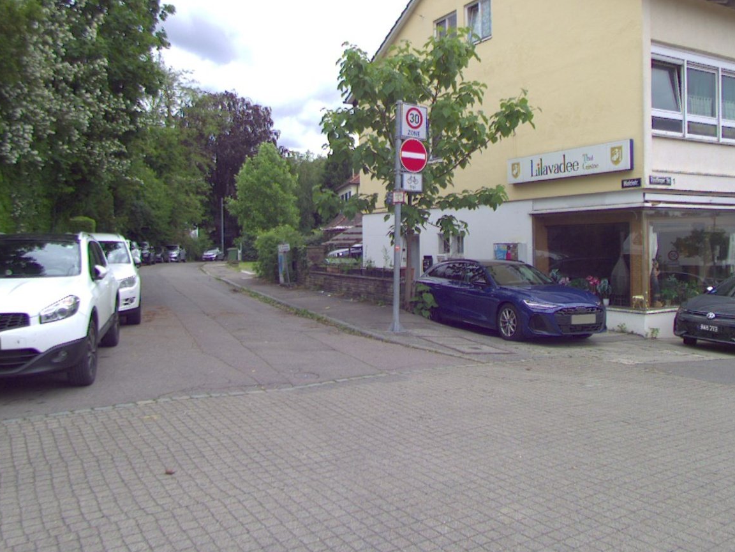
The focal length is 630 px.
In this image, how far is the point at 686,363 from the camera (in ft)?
31.5

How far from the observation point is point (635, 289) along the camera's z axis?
532 inches

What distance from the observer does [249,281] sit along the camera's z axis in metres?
23.3

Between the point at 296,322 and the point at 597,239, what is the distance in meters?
10.1

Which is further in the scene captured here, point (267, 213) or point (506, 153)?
point (267, 213)

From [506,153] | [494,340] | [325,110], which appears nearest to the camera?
[494,340]

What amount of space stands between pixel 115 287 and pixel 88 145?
20.3ft

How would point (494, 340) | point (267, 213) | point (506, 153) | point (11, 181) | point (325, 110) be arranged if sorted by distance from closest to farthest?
point (494, 340), point (11, 181), point (325, 110), point (506, 153), point (267, 213)

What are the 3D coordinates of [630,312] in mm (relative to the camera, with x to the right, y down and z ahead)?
(5496, 712, 13445)

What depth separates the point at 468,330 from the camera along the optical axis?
1202cm

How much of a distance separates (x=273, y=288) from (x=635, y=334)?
434 inches

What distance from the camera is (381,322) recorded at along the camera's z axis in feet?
39.0

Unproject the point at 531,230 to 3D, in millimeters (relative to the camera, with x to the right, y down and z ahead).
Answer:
(4042, -1073, 15732)

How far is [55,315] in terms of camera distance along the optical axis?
20.1ft

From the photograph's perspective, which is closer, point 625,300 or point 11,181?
point 11,181

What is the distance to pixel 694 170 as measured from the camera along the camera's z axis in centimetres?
1365

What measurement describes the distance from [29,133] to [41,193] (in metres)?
1.27

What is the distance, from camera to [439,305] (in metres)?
14.0

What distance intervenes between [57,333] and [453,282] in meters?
8.86

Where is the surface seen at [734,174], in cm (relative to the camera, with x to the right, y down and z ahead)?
(826, -221, 1440)

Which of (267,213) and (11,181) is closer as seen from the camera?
(11,181)

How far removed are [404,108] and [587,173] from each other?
16.8 feet

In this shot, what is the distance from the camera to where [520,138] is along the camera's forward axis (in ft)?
51.8
